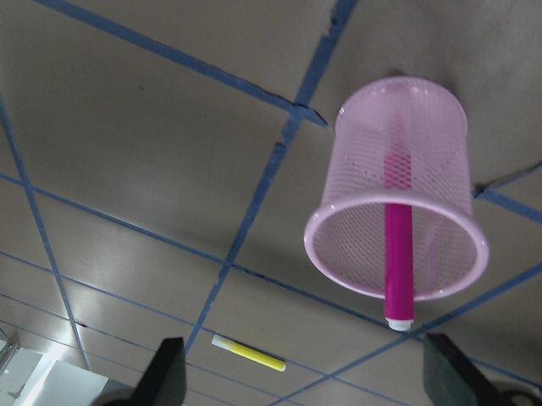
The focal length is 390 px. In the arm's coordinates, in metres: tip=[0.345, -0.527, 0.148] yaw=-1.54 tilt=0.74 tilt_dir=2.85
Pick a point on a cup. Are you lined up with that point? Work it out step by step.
Cup: at (365, 134)
Spot straight below the gripper: (353, 124)
Error right in the image ~ 0.009 m
Error up in the image ~ 0.028 m, ignoring height (the point only appears below the landing spot because of the viewpoint)
Image right, in the arm's axes = (cos(yaw), sin(yaw)) = (cos(-1.54), sin(-1.54)) = (0.031, -1.000)
Image up, in the arm's axes = (-sin(yaw), cos(yaw)) = (1.000, 0.031)
Move = error right * image right + error up * image up = 0.009 * (0.031, -1.000) + 0.028 * (1.000, 0.031) = (0.028, -0.008) m
Target = tip + move = (0.345, -0.527) + (0.028, -0.008) = (0.373, -0.535) m
Length of the move = sqrt(0.028**2 + (-0.008)**2) = 0.029 m
Lined up (within 0.02 m)? 0.029 >= 0.02, so no
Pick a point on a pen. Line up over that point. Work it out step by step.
Pen: at (396, 253)
Spot straight below the gripper: (353, 124)
Error right in the image ~ 0.037 m
Error up in the image ~ -0.014 m
Image right, in the arm's axes = (cos(yaw), sin(yaw)) = (cos(-1.54), sin(-1.54)) = (0.031, -1.000)
Image up, in the arm's axes = (-sin(yaw), cos(yaw)) = (1.000, 0.031)
Move = error right * image right + error up * image up = 0.037 * (0.031, -1.000) + (-0.014) * (1.000, 0.031) = (-0.013, -0.037) m
Target = tip + move = (0.345, -0.527) + (-0.013, -0.037) = (0.332, -0.564) m
Length of the move = sqrt((-0.013)**2 + (-0.037)**2) = 0.039 m
Lined up to begin with (within 0.02 m)? 0.039 >= 0.02, so no
